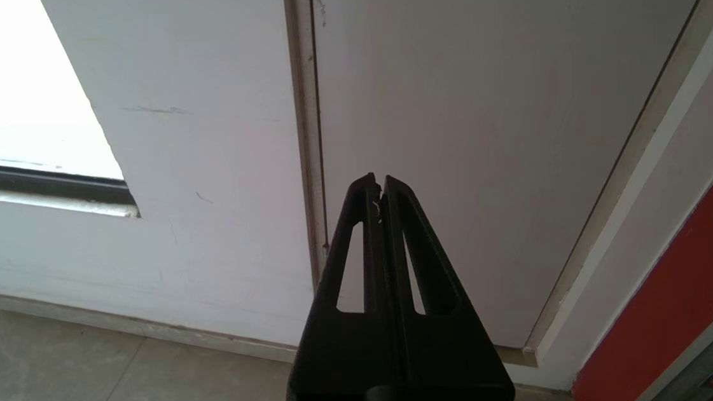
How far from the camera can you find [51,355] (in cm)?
121.7

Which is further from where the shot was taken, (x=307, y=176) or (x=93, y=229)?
(x=93, y=229)

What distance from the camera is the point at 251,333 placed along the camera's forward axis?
1177 mm

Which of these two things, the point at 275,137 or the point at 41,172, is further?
the point at 41,172

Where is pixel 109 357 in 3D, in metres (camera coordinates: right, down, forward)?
(-0.743, 0.472, 1.217)

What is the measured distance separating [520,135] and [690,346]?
40.6 cm

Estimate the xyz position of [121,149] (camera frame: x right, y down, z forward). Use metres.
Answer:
(-0.464, -0.102, 0.810)

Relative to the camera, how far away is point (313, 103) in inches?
28.05

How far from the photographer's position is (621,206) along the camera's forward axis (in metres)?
0.721

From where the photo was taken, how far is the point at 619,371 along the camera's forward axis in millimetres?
826

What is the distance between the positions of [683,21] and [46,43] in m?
1.018

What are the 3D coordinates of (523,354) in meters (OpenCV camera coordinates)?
(0.414, 0.385, 1.045)

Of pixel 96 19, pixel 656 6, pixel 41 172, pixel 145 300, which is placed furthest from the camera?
pixel 145 300

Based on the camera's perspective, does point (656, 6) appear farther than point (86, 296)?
No

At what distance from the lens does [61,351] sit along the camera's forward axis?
1.228 m

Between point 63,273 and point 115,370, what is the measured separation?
31.9cm

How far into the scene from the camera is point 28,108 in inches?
34.60

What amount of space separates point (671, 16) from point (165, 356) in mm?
1378

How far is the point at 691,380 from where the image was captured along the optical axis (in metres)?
0.669

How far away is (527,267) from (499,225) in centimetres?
13.3

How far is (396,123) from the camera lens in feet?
2.332

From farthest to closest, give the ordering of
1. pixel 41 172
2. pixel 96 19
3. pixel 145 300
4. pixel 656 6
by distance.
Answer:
pixel 145 300, pixel 41 172, pixel 96 19, pixel 656 6

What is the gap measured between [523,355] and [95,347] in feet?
4.037
